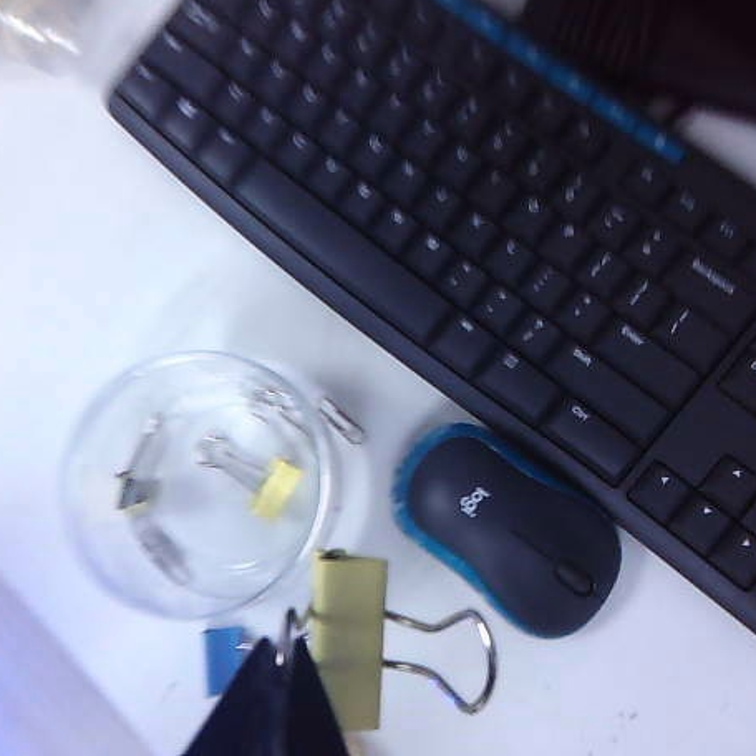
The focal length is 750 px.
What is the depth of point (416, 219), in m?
0.33
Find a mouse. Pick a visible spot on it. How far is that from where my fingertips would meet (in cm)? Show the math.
Where the fingertips would meet: at (287, 649), depth ≈ 9.6 cm
Mouse: at (519, 533), depth ≈ 29.0 cm
Forward = object depth - fingertip depth = 29.0 - 9.6 = 19.4 cm
Right of the fingertips ≈ 7.1 cm
Down from the fingertips ≈ 3.1 cm
Total distance = sqrt(forward^2 + right^2 + down^2) = sqrt(19.4^2 + 7.1^2 + 3.1^2) = 20.9 cm
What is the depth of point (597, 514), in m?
0.30
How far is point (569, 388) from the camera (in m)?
0.31
